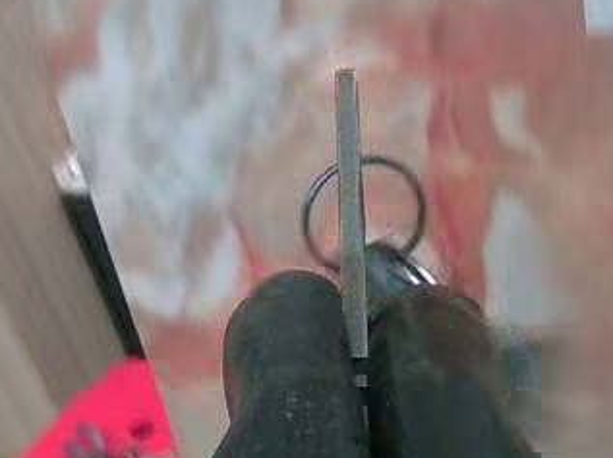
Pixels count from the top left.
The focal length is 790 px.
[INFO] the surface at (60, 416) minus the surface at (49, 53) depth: 26 in
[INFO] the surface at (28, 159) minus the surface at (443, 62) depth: 41 in
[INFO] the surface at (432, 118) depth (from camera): 7 in
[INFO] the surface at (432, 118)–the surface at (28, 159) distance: 44 in
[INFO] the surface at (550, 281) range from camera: 8 in
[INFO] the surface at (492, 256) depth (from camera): 8 in
